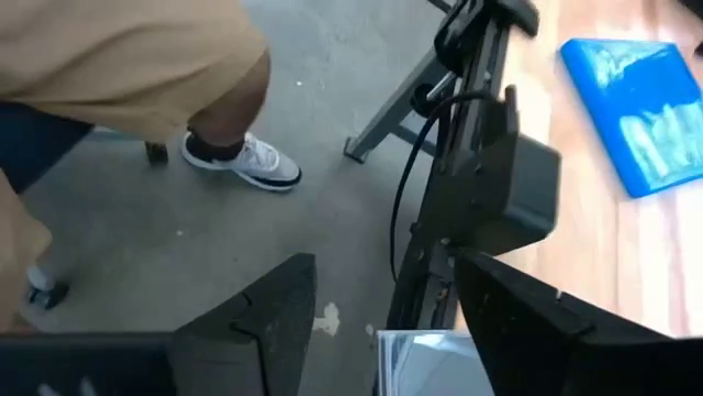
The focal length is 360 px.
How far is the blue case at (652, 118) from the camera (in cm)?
28.0
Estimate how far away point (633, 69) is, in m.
0.29
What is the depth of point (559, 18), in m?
0.30
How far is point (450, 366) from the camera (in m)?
0.16
